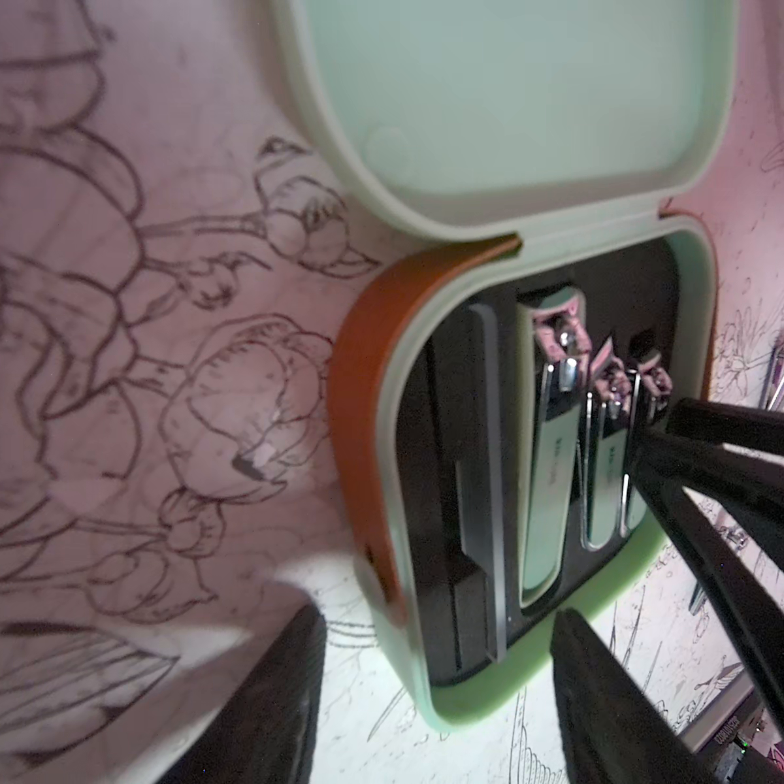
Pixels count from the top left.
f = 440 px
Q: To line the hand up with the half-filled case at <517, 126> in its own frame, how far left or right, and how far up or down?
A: 13 millimeters to the right, 91 millimeters up.
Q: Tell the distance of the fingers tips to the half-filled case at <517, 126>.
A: About 95 millimeters.
